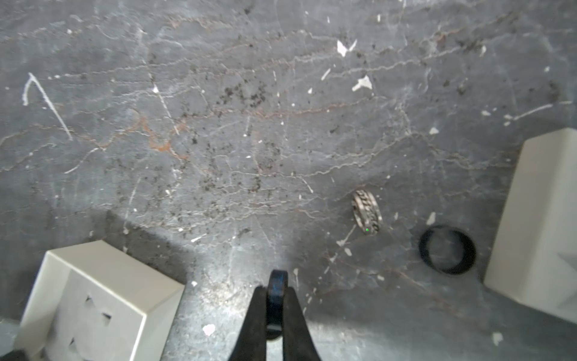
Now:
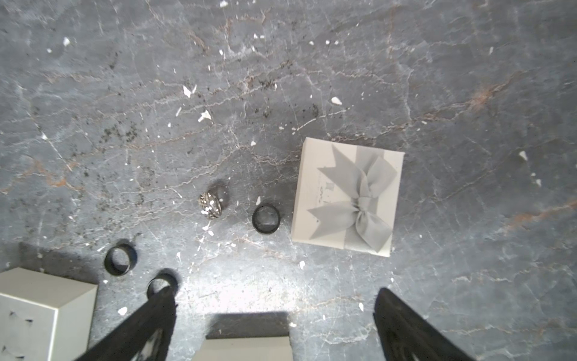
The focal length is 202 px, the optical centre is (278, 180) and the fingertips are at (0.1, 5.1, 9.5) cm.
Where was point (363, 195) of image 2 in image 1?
out of view
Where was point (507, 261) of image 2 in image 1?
out of view
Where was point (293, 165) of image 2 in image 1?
[501, 174]
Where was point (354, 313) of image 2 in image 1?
out of view
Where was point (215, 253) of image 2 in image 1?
[351, 283]
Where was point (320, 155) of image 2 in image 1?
out of view
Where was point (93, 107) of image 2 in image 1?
[217, 60]
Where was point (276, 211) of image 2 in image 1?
[463, 241]
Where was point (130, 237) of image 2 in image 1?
[234, 233]
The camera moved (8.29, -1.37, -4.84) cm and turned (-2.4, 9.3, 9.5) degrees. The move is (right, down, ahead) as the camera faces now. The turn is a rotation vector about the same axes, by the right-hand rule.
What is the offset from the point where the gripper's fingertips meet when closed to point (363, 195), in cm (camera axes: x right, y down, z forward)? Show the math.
Same point in image 1: out of view, so can't triangulate
Depth ≈ 14.9 cm
Right of the camera = (x - centre x) · depth / focal length = (363 - 278) · 14.9 / 202 = 6.3 cm
Down from the camera = (y - centre y) · depth / focal length = (195 - 180) · 14.9 / 202 = 1.1 cm
From the fingertips = (right, down, depth) - fingertips = (6.3, 1.1, 14.9) - (0.1, 5.1, 9.5) = (6.2, -4.0, 5.4) cm
Would closing now pinch that exact spot? no
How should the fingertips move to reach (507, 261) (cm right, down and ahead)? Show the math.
Same point in image 1: out of view, so can't triangulate
Depth ≈ 16.8 cm
Right of the camera ≈ 19.1 cm
Down from the camera ≈ 6.2 cm
From the fingertips = (right, down, depth) - fingertips = (19.1, 6.2, 16.8) - (0.1, 5.1, 9.5) = (19.0, 1.1, 7.3) cm
Would closing now pinch that exact spot? no
